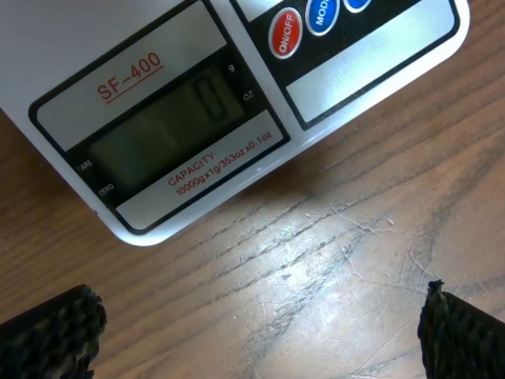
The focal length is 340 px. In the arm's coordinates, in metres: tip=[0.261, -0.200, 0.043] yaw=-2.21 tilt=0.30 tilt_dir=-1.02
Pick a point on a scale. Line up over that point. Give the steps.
Scale: at (168, 95)
Where the gripper would land: (248, 245)
Offset right in the image ≈ -0.028 m
Offset up in the image ≈ 0.060 m
Image right, in the arm's axes = (cos(yaw), sin(yaw)) = (cos(-2.21), sin(-2.21)) = (-0.597, -0.803)
Image up, in the arm's axes = (-sin(yaw), cos(yaw)) = (0.803, -0.597)
Move = offset right × image right + offset up × image up = -0.028 × (-0.597, -0.803) + 0.060 × (0.803, -0.597) = (0.065, -0.013) m
Target = tip + move = (0.261, -0.200) + (0.065, -0.013) = (0.326, -0.213) m
Length of the move = √(0.065² + (-0.013)²) = 0.066 m
Lined up to begin with (within 0.02 m)? 0.066 ≥ 0.02, so no
